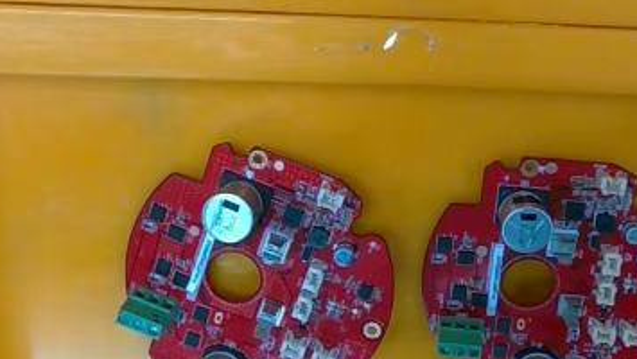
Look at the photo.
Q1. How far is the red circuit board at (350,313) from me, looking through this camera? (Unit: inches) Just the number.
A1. 9.4

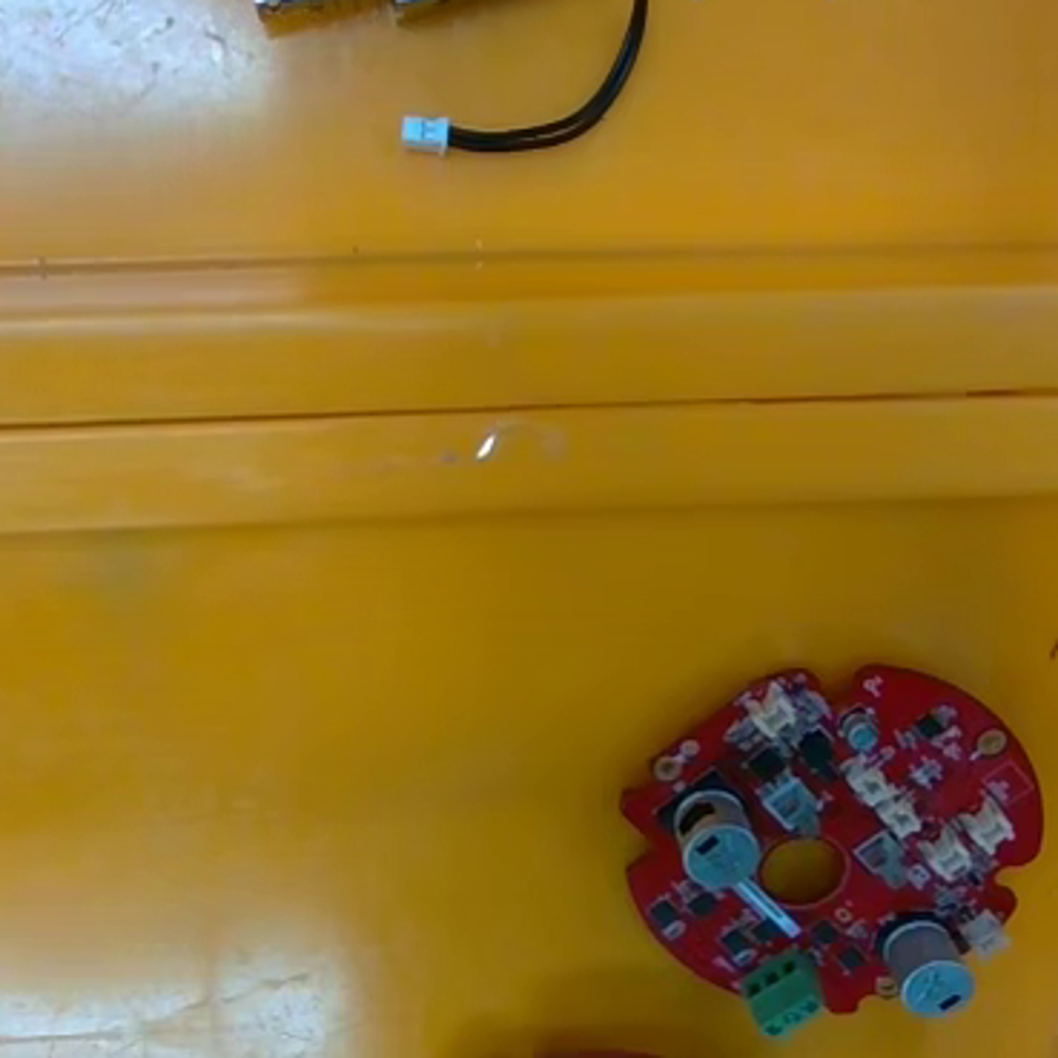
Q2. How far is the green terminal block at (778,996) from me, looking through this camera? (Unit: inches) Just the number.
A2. 10.3

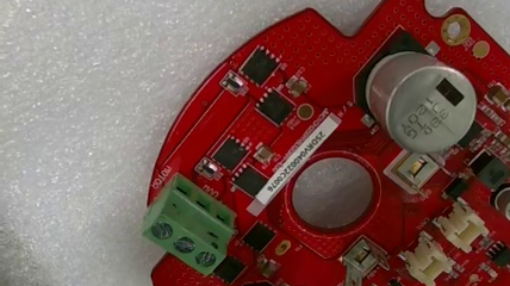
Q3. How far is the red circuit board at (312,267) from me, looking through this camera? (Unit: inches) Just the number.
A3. 4.3

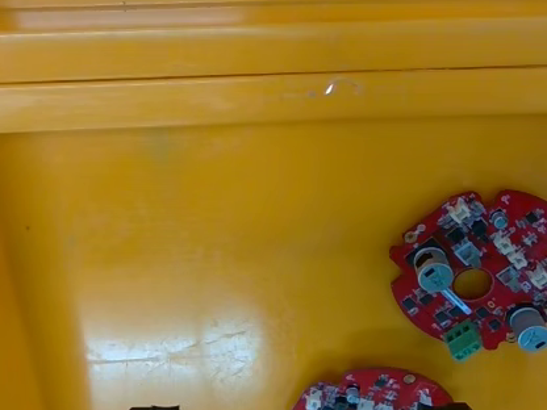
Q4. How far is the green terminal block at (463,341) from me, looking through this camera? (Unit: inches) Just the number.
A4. 10.3

